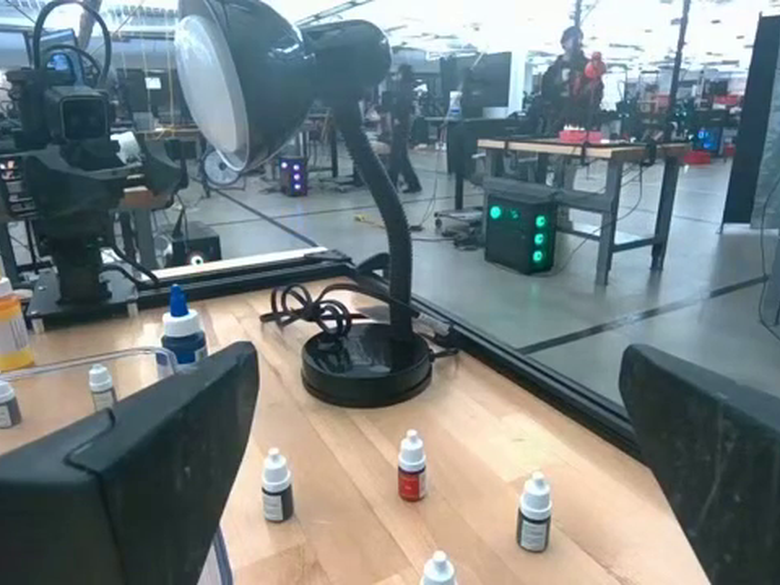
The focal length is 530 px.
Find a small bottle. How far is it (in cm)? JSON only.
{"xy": [535, 502], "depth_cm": 30.7}
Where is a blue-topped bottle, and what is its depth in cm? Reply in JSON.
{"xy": [184, 342], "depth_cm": 42.3}
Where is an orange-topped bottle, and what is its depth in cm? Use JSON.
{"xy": [0, 303], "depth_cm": 52.3}
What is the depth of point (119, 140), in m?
0.558
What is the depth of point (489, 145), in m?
3.561
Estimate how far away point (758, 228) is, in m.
4.069
